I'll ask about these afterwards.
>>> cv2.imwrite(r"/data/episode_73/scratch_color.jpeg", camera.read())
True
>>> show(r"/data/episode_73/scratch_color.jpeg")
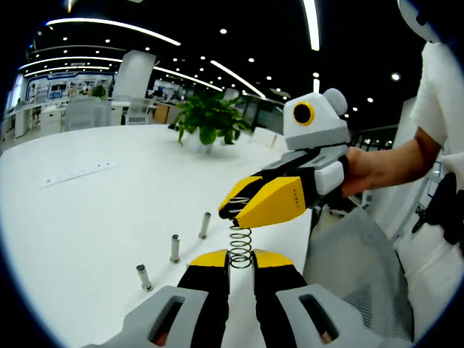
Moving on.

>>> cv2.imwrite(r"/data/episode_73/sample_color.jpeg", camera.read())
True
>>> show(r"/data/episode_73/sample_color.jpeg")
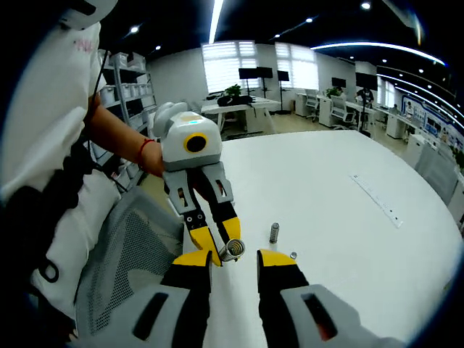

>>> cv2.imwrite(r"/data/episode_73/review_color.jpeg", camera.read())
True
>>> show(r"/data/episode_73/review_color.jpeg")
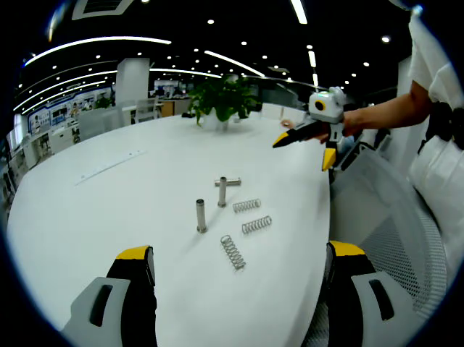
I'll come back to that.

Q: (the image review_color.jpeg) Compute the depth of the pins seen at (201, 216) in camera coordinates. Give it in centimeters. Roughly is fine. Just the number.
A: 21
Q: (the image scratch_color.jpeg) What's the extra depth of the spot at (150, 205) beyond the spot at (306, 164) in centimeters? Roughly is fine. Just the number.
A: 20
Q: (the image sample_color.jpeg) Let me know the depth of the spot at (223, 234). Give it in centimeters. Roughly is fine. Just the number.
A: 17
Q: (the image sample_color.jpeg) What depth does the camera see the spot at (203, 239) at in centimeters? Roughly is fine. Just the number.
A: 15
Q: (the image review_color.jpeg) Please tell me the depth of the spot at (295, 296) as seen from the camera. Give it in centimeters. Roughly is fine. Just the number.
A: 14
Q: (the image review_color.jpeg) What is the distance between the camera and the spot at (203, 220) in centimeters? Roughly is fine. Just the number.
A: 22
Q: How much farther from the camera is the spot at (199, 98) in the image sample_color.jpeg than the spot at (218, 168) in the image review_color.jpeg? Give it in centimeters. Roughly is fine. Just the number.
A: 351
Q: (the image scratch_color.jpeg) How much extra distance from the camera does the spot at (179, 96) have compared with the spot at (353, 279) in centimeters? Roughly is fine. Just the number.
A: 546
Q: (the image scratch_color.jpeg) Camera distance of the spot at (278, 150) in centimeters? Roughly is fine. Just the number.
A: 152
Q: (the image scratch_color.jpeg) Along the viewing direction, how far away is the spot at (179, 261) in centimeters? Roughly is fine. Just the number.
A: 22
